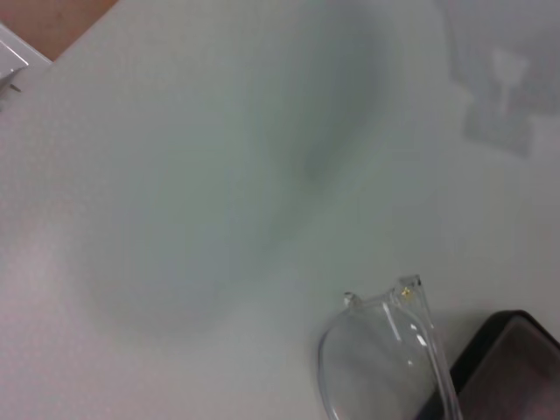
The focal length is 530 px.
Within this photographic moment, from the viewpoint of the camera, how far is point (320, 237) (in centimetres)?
22.1

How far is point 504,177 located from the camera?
0.816 ft

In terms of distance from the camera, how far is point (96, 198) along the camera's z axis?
0.200 meters

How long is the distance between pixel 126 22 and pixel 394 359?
0.174 meters

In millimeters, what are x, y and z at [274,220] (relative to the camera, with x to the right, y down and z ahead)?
(-5, 4, 217)

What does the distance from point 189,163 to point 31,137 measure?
57mm

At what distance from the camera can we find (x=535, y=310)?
9.54 inches

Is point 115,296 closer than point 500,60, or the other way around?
point 115,296

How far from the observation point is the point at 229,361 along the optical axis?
0.669 feet

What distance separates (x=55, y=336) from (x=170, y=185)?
6.8cm

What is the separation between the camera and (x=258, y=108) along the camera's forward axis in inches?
8.73

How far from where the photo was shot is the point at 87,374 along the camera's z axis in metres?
0.190

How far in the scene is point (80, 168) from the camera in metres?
0.200

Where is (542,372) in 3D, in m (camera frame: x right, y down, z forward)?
(0.110, 0.068, 0.228)

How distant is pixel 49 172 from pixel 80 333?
6.0 centimetres

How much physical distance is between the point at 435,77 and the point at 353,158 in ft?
0.191

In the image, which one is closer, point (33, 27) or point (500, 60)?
point (33, 27)

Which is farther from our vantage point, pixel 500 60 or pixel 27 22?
pixel 500 60

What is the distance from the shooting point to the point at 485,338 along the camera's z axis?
0.751 ft

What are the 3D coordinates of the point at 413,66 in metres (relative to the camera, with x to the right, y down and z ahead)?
(0.059, -0.067, 0.245)

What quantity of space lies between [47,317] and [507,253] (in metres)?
0.194
